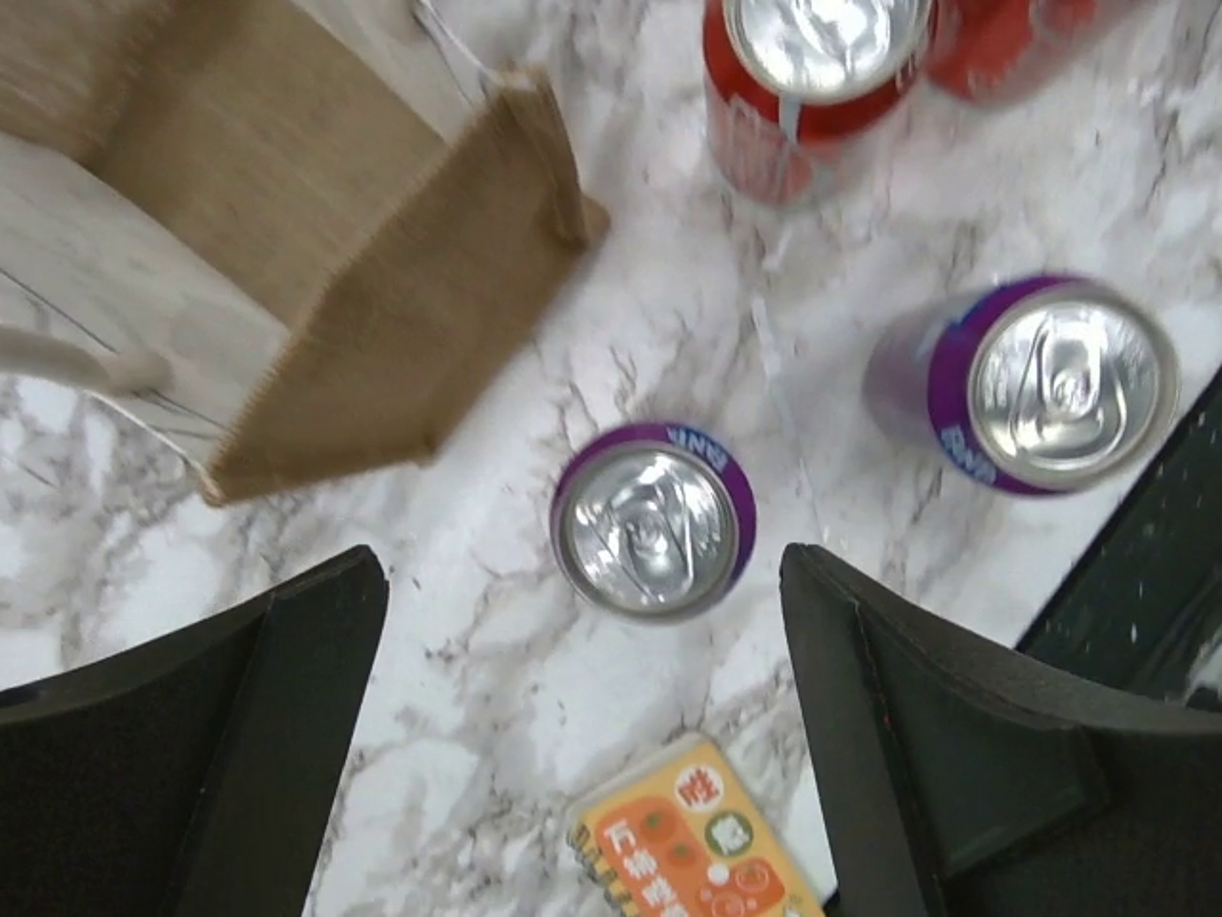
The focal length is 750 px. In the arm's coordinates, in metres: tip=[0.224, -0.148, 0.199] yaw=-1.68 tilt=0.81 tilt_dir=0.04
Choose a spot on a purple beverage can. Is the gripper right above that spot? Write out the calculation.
Purple beverage can: at (1037, 381)
Where the gripper would land: (627, 513)
Gap right in the image ≈ 0.113 m
Gap up in the image ≈ 0.037 m
Image right, in the arm's axes = (cos(yaw), sin(yaw)) = (cos(-1.68), sin(-1.68)) = (-0.109, -0.994)
Image up, in the arm's axes = (-sin(yaw), cos(yaw)) = (0.994, -0.109)
Move = gap right * image right + gap up * image up = 0.113 * (-0.109, -0.994) + 0.037 * (0.994, -0.109) = (0.024, -0.116) m
Target = tip + move = (0.224, -0.148) + (0.024, -0.116) = (0.248, -0.264) m
Length of the move = sqrt(0.024^2 + (-0.116)^2) = 0.118 m
Lined up (within 0.02 m)? 0.118 >= 0.02, so no
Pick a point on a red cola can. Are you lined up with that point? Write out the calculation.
Red cola can: at (804, 75)
Where the gripper would land: (627, 513)
Gap right in the image ≈ 0.048 m
Gap up in the image ≈ 0.120 m
Image right, in the arm's axes = (cos(yaw), sin(yaw)) = (cos(-1.68), sin(-1.68)) = (-0.109, -0.994)
Image up, in the arm's axes = (-sin(yaw), cos(yaw)) = (0.994, -0.109)
Move = gap right * image right + gap up * image up = 0.048 * (-0.109, -0.994) + 0.120 * (0.994, -0.109) = (0.114, -0.061) m
Target = tip + move = (0.224, -0.148) + (0.114, -0.061) = (0.338, -0.209) m
Length of the move = sqrt(0.114^2 + (-0.061)^2) = 0.129 m
Lined up (within 0.02 m)? 0.129 >= 0.02, so no
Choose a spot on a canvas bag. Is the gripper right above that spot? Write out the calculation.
Canvas bag: at (409, 237)
Where the gripper would land: (627, 513)
Gap right in the image ≈ -0.052 m
Gap up in the image ≈ 0.075 m
Image right, in the arm's axes = (cos(yaw), sin(yaw)) = (cos(-1.68), sin(-1.68)) = (-0.109, -0.994)
Image up, in the arm's axes = (-sin(yaw), cos(yaw)) = (0.994, -0.109)
Move = gap right * image right + gap up * image up = -0.052 * (-0.109, -0.994) + 0.075 * (0.994, -0.109) = (0.080, 0.044) m
Target = tip + move = (0.224, -0.148) + (0.080, 0.044) = (0.304, -0.104) m
Length of the move = sqrt(0.080^2 + 0.044^2) = 0.091 m
Lined up (within 0.02 m)? 0.091 >= 0.02, so no
